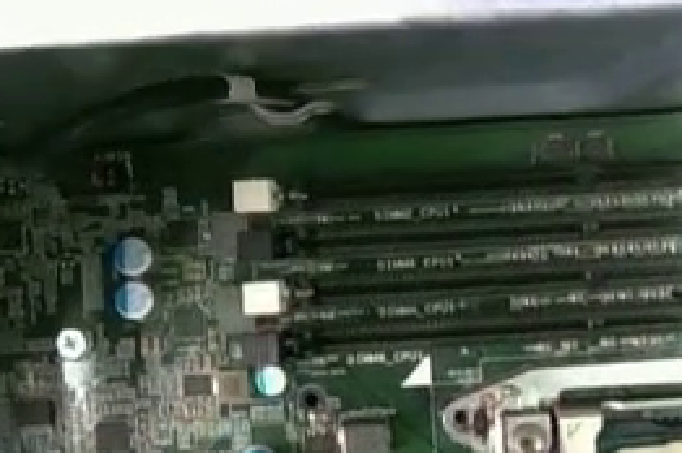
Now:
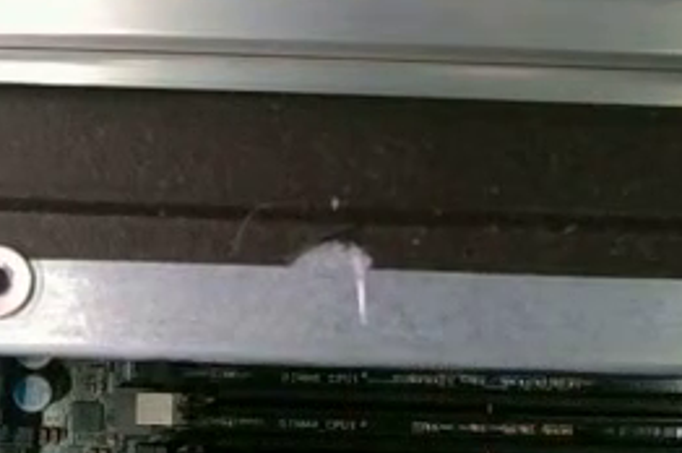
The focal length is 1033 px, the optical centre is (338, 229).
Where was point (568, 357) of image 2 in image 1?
out of view
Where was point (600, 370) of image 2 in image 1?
out of view
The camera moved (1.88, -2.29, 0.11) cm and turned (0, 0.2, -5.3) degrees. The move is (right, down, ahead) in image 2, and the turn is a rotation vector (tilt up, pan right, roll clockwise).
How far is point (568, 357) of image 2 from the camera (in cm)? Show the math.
In image 1: out of view, so can't triangulate
Depth ≈ 7.2 cm
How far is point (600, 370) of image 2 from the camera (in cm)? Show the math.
In image 1: out of view, so can't triangulate
Depth ≈ 7.2 cm
